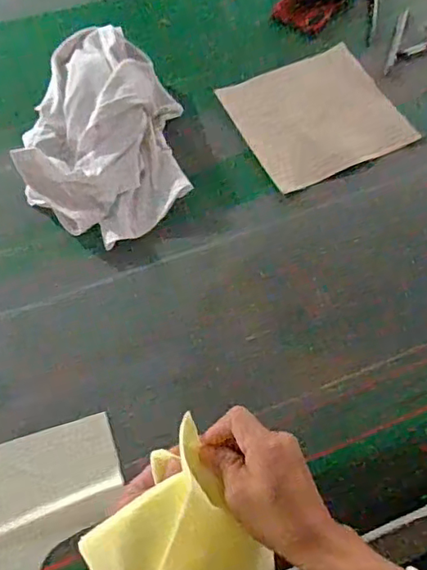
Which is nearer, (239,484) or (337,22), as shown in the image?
(239,484)

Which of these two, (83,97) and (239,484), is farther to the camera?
(83,97)

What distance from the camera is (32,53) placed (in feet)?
2.905

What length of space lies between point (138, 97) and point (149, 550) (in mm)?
531

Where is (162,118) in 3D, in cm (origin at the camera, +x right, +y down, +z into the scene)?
(-7.1, -22.7, 75.8)

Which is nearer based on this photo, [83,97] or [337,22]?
[83,97]

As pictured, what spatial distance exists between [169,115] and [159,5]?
0.243m

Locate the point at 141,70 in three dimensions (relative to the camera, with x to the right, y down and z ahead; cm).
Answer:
(-9.6, -28.3, 73.4)

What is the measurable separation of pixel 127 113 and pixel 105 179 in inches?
3.56

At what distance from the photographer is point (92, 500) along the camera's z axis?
0.549m

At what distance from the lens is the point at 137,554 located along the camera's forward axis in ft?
1.367

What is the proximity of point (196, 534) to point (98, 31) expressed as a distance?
646mm

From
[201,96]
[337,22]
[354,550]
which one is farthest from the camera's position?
[337,22]

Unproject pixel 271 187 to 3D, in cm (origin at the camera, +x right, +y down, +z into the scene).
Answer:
(7.3, -12.5, 72.5)

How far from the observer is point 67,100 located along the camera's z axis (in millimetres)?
681

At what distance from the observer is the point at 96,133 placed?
0.677 metres

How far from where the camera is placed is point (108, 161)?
2.232 ft

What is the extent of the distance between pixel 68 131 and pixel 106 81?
8.1 centimetres

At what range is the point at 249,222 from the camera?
0.698 meters

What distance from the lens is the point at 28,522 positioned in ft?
1.750

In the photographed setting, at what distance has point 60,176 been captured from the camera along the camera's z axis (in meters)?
0.650

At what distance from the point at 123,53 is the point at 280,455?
1.868 ft

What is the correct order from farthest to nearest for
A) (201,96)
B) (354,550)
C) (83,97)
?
(201,96), (83,97), (354,550)
